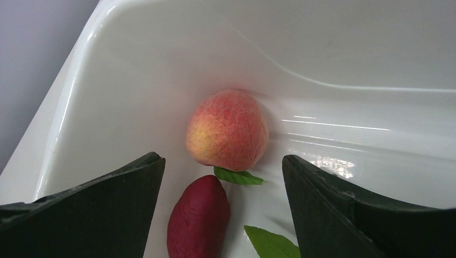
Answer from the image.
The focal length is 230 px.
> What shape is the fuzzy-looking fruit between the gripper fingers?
Roughly round
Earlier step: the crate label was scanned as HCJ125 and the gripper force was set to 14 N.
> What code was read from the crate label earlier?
The crate label was scanned as HCJ125.
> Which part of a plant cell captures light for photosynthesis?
The chloroplast
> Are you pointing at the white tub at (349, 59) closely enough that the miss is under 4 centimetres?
No.
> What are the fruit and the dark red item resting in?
A white tub
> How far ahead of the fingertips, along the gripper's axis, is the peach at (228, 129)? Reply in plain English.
The forward offset of the peach at (228, 129) from the gripper's fingertips along the approach axis is 2.8 centimetres.
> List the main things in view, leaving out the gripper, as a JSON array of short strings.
["peach", "dark red elongated item", "green leaf-like pieces", "white tub"]
